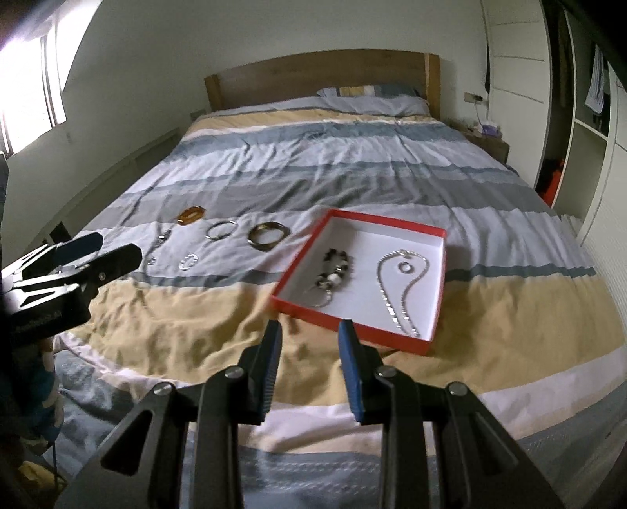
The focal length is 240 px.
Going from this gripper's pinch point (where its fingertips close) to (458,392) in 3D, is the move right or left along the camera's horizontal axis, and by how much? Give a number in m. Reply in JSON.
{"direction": "right", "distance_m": 0.051}

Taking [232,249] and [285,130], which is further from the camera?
[285,130]

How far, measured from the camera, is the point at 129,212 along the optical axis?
0.652 metres

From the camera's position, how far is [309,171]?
0.643 metres

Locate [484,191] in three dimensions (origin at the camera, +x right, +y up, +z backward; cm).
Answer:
(44.2, 18.4, -47.4)

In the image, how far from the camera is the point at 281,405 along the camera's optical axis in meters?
0.230

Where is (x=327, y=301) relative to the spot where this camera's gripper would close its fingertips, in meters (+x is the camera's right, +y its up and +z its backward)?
(0.023, -0.015, -0.199)

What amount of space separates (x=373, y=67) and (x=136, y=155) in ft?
6.275

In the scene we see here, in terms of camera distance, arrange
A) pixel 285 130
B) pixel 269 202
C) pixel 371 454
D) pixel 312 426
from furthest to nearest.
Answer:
pixel 285 130 > pixel 269 202 > pixel 312 426 > pixel 371 454

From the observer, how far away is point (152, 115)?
4.675 feet

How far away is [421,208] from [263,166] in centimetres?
50.6

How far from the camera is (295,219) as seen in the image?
1.551 feet

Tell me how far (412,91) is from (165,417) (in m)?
1.935

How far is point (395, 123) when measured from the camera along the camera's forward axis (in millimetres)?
1061

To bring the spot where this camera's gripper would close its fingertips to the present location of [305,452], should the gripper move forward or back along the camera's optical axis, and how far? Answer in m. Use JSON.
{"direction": "forward", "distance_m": 0.052}

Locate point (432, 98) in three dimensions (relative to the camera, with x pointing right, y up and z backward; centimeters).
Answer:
(91.4, 123.3, -131.2)

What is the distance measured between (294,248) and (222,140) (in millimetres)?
1091

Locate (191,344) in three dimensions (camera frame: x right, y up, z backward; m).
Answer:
(-0.160, -0.110, -0.284)

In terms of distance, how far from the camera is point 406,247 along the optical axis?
0.375 m

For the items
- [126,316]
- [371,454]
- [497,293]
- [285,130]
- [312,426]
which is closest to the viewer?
[371,454]

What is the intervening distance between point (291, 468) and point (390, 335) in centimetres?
17.6

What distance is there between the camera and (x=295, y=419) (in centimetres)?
21.1

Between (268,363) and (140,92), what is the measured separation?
225.1 centimetres

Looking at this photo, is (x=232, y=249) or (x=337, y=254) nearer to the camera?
(x=337, y=254)

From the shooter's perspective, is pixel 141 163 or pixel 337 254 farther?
pixel 141 163

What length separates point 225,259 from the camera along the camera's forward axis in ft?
1.343

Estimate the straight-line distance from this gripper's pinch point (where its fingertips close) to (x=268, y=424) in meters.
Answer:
0.158
